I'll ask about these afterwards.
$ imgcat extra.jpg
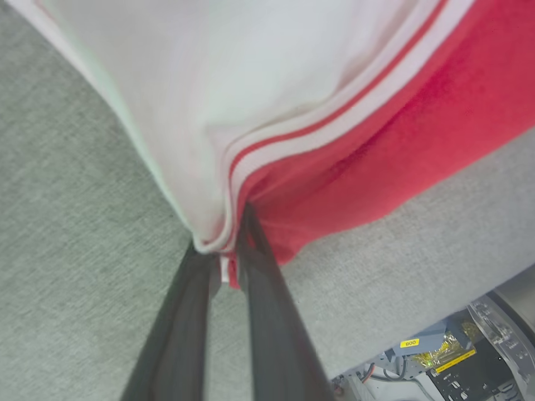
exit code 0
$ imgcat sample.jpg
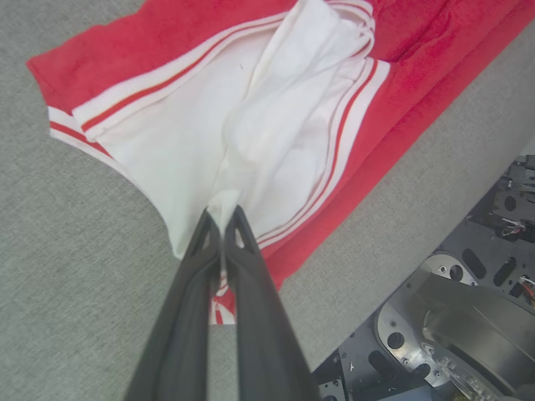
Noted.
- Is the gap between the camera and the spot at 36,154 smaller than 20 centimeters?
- yes
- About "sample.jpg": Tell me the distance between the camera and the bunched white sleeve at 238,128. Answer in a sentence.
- The bunched white sleeve at 238,128 is at a depth of 15.1 centimeters.
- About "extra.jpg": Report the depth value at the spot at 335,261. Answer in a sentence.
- The z-distance from the camera to the spot at 335,261 is 11.3 centimeters.
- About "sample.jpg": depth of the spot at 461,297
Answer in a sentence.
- The spot at 461,297 sits 39.8 centimeters from the camera.
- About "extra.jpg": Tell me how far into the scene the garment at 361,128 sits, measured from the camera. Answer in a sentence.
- From where the picture was taken, the garment at 361,128 is about 8.2 centimeters away.
